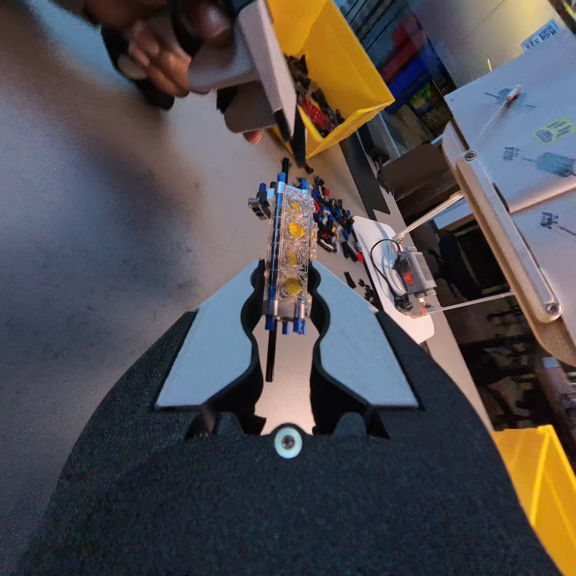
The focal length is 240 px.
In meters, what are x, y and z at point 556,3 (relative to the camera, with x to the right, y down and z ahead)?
(3.036, -3.219, 2.734)

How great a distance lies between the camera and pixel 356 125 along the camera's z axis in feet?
1.29

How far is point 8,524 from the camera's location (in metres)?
0.10

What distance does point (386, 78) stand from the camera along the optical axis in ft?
13.22

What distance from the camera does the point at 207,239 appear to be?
0.21 metres

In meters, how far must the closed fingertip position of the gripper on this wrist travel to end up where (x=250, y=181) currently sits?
0.16

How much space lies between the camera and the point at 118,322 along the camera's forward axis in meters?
0.15

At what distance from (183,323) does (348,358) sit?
60 millimetres

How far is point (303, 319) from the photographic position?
0.448 feet

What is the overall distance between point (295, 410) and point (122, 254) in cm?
17.6

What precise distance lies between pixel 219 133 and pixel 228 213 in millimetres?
106

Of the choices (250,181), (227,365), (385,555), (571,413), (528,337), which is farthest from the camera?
(528,337)

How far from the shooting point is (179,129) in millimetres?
232

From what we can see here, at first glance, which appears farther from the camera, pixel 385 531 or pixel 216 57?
pixel 216 57

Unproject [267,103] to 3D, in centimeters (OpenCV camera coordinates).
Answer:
(-1.6, -14.1, 18.5)

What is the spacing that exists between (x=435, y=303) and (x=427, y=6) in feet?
16.87

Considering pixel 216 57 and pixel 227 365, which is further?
pixel 216 57

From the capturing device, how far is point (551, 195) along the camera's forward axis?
25.4 centimetres

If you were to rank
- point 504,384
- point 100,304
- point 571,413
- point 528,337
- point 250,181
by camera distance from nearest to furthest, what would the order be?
point 100,304 < point 250,181 < point 571,413 < point 528,337 < point 504,384

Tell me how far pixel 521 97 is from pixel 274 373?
41.1 cm

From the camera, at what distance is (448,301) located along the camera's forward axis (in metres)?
2.76

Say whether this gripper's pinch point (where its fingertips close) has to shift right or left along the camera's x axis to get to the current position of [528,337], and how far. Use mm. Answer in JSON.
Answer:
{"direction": "right", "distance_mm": 1461}

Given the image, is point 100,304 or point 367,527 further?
point 100,304

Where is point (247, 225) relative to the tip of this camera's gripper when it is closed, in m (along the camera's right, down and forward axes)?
(-0.040, -0.048, 0.091)

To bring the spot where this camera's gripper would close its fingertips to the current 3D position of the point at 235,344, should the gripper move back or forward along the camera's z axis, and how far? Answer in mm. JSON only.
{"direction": "back", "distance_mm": 72}

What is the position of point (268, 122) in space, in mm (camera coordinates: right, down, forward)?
(-15, -129, 188)
